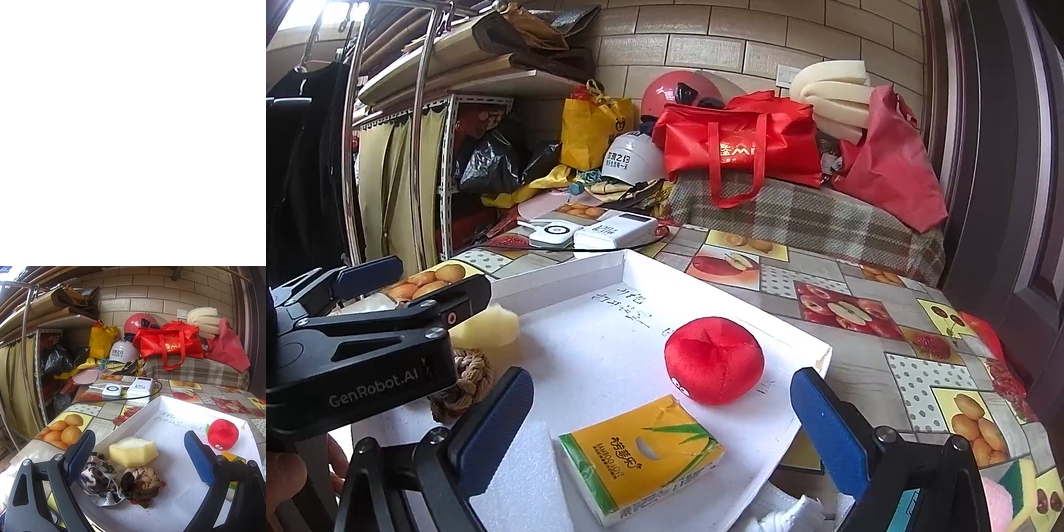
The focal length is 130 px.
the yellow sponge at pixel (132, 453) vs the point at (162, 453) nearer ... The yellow sponge at pixel (132, 453)
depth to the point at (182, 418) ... 0.297 m
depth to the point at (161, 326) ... 0.761 m
